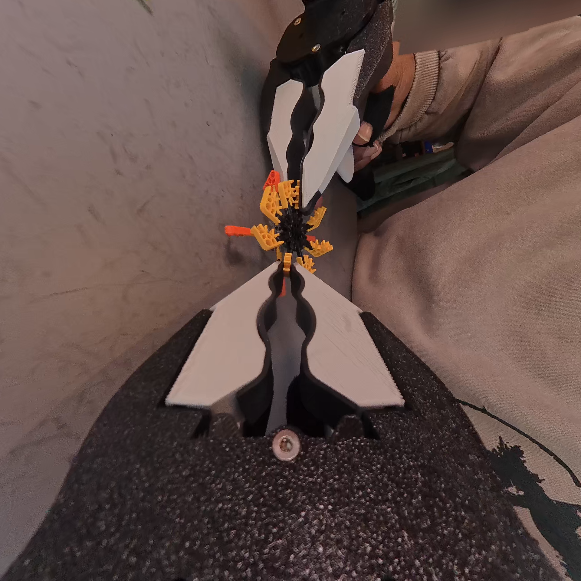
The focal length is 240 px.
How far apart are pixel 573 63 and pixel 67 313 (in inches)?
17.66

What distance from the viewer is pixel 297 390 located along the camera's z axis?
0.176m

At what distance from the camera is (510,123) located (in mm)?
280

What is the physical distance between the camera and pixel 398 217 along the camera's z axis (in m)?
0.303

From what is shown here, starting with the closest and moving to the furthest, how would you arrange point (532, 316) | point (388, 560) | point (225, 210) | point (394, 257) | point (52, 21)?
point (388, 560) < point (52, 21) < point (225, 210) < point (532, 316) < point (394, 257)

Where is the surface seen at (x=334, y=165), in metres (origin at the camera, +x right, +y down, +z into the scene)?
(0.027, -0.076, 0.148)

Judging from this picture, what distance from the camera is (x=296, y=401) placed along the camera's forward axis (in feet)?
0.568

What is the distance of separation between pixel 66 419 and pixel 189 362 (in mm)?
44

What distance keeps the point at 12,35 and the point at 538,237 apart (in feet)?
1.017

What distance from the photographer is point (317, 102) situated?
0.668 ft

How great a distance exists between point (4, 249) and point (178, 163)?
79 millimetres

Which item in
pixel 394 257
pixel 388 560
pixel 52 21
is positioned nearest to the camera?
pixel 388 560

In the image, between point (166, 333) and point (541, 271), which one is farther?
point (541, 271)

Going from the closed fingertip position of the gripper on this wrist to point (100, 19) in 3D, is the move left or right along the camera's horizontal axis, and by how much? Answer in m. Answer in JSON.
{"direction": "left", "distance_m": 0.081}

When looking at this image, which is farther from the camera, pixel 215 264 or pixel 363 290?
pixel 363 290

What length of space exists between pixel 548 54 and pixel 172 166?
15.22 inches

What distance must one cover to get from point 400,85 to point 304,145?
0.376 feet

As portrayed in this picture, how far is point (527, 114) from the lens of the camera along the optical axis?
0.874 ft

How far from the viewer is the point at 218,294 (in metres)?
0.133

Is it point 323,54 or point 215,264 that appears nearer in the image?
point 215,264

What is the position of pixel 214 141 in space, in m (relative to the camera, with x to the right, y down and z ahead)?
(-0.046, -0.090, 0.148)

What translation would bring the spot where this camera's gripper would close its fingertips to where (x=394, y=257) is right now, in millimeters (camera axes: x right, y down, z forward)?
(116, -23, 119)

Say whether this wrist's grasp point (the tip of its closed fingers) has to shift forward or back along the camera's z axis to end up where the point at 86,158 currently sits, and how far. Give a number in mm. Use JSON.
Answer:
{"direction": "back", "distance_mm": 61}

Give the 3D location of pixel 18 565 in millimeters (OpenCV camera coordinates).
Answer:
(-45, 46, 40)

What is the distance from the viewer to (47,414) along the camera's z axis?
0.074 m

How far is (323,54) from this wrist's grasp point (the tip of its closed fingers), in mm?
145

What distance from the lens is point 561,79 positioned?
24.7 cm
